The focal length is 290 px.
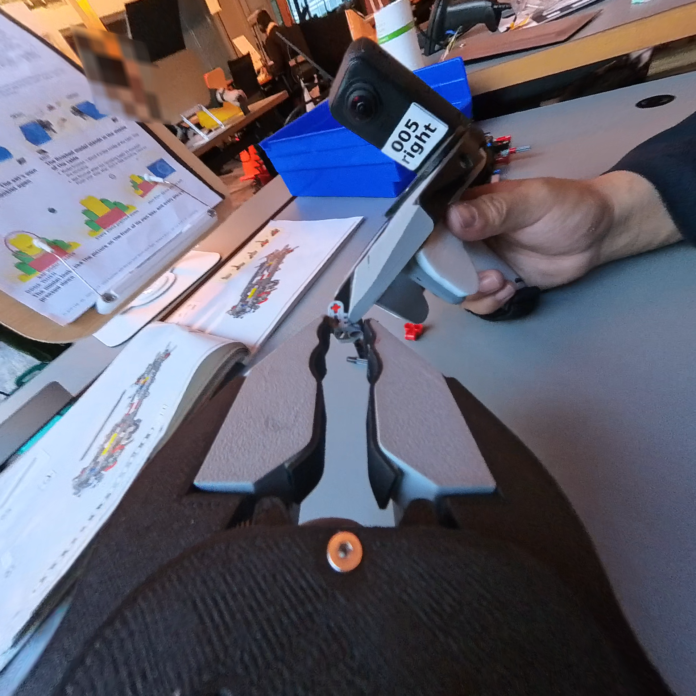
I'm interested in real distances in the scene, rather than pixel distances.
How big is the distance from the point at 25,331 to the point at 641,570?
0.517 m

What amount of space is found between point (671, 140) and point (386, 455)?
0.293 meters

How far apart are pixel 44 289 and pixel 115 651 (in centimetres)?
43.1

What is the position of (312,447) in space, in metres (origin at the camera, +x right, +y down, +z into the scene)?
(-0.009, 0.025, 0.072)

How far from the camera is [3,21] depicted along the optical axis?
0.373 m

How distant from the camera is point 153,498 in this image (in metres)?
0.061

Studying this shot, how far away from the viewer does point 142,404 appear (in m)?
0.285

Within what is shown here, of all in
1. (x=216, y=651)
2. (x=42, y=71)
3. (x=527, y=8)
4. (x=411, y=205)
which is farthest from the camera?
(x=527, y=8)

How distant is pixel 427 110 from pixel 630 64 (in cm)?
51.9

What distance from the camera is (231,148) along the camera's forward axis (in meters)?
1.760

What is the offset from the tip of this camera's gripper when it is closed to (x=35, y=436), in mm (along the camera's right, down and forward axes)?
(-371, 120, 195)

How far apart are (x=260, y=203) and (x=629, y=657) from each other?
73.6 cm

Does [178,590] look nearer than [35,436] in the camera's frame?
Yes

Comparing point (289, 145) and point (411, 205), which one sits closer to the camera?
point (411, 205)

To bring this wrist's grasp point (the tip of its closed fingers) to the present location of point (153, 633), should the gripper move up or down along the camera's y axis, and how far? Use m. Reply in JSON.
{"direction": "down", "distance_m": 0.055}

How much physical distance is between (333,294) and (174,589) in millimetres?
300

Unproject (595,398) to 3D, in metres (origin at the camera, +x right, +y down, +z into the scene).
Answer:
(0.146, 0.030, 0.173)

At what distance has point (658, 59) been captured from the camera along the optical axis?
42.7cm

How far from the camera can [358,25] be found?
476 millimetres

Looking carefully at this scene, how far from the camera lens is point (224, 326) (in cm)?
35.2

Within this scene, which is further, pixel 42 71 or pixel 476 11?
pixel 476 11

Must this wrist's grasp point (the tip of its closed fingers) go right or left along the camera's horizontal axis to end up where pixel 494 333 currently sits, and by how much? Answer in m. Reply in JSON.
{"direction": "right", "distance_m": 0.113}

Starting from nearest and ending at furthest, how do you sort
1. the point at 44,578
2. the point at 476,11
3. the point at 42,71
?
the point at 44,578 < the point at 42,71 < the point at 476,11

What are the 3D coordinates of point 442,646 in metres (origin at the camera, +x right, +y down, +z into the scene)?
(0.013, 0.041, 0.040)

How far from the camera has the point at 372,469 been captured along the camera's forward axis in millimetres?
79

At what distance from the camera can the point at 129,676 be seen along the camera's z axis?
0.124 ft

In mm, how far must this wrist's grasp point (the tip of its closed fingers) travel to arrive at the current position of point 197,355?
192
